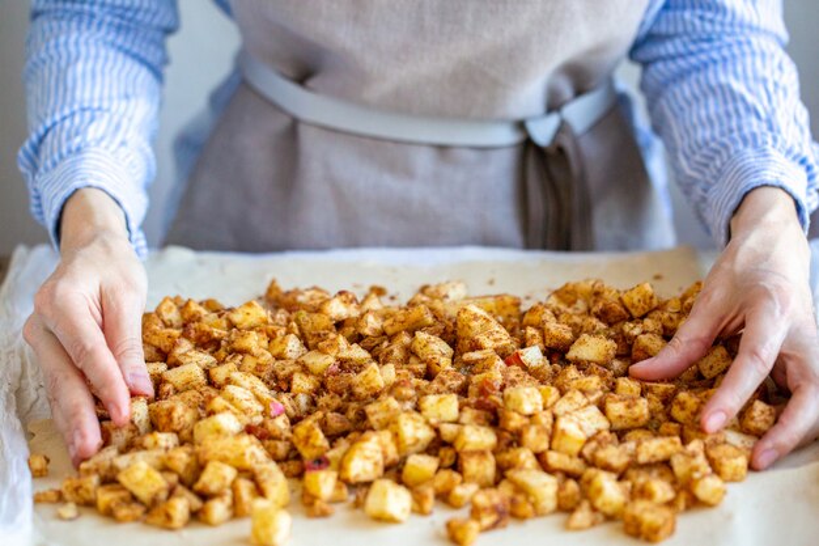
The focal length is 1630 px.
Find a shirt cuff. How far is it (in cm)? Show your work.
Position in the image: (96, 178)
Edge pixels: (43, 174), (145, 210)
Size in the image = sqrt((145 - 43)**2 + (210 - 174)**2) = 108 px
True size ~ 9.4 cm
Distance from the camera = focal length * true size / size in the image = 1630 * 9.4 / 108 = 141.9 cm
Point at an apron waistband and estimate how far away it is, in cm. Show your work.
Position in the image: (421, 123)
Edge pixels: (246, 81), (594, 123)
Size in the image = sqrt((594 - 246)**2 + (123 - 81)**2) = 351 px
True size ~ 34.4 cm
Distance from the camera = focal length * true size / size in the image = 1630 * 34.4 / 351 = 159.7 cm
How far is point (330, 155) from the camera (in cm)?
160.4
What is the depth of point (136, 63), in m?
1.570
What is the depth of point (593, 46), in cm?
153.6
